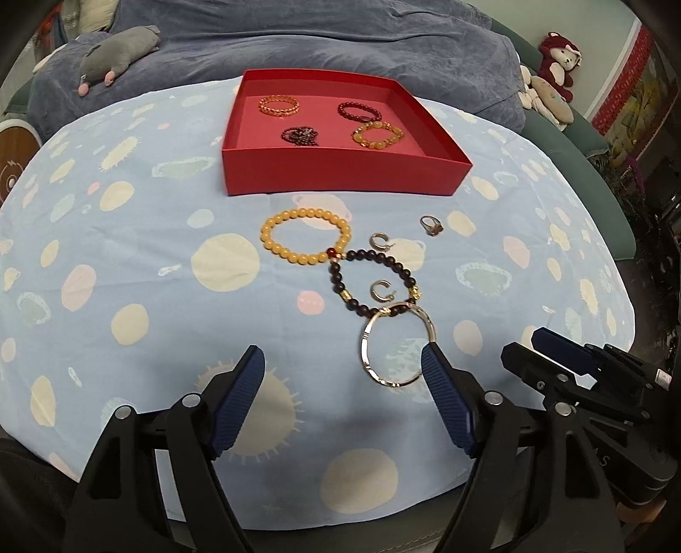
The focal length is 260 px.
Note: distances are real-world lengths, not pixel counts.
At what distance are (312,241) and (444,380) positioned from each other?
149 millimetres

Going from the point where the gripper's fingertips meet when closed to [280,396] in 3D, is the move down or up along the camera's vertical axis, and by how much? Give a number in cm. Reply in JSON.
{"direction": "down", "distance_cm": 3.9}

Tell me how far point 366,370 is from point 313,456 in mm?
67

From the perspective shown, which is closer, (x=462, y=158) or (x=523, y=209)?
(x=462, y=158)

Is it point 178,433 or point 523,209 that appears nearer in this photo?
point 178,433

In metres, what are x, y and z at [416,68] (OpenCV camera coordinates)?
(0.291, -0.806, 0.745)

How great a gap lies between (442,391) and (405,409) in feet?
0.261

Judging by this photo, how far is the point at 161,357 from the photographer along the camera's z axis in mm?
139

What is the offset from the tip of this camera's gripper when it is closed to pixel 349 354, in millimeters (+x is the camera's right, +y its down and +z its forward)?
(6, 17, 38)

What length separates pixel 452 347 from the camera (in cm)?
18.5

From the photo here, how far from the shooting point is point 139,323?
0.145m

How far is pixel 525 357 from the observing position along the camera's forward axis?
0.122 meters

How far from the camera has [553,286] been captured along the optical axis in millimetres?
246

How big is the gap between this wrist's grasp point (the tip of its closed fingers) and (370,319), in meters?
0.055

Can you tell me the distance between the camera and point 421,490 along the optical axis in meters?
0.127

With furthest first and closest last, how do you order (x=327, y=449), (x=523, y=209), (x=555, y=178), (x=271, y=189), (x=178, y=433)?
(x=555, y=178) > (x=523, y=209) > (x=271, y=189) > (x=327, y=449) > (x=178, y=433)

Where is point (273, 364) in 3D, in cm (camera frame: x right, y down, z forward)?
(-4.2, 5.6, 15.5)

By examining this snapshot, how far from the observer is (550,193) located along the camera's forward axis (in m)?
0.377

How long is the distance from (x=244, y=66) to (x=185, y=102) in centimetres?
49.8

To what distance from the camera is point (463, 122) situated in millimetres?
426

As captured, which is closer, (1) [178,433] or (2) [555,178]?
(1) [178,433]

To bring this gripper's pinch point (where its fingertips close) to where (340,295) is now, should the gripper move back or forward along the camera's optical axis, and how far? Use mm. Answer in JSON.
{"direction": "forward", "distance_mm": 57}

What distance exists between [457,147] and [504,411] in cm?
27.5

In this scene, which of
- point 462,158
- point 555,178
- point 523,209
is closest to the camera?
point 462,158

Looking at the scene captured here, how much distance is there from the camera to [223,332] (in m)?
0.158

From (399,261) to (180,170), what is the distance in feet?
0.780

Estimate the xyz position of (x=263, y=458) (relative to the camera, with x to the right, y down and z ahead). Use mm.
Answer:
(-47, 109, 124)
